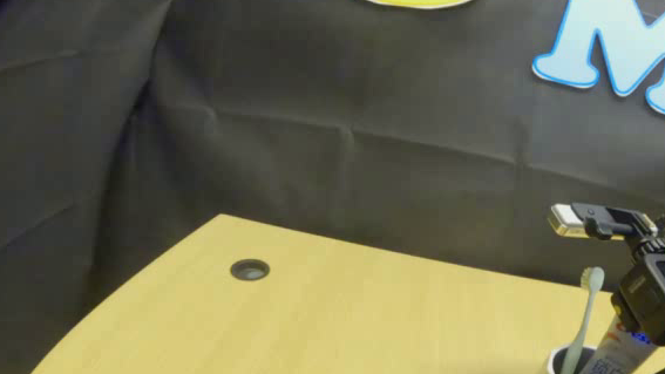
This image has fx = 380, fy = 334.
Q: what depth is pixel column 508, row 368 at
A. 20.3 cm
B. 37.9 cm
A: B
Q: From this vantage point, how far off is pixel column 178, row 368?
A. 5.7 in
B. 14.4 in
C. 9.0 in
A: B
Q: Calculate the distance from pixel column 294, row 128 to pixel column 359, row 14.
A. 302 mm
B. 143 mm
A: A
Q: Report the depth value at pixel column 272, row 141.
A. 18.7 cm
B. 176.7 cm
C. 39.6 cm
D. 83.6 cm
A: D
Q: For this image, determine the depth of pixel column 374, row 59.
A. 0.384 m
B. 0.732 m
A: B
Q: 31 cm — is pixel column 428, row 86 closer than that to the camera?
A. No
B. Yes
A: A
